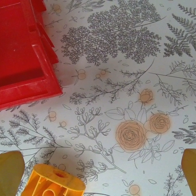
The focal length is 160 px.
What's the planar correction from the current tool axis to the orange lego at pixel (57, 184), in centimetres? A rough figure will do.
Left by 5 cm / down by 8 cm
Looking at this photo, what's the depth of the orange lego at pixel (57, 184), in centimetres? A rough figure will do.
17 cm
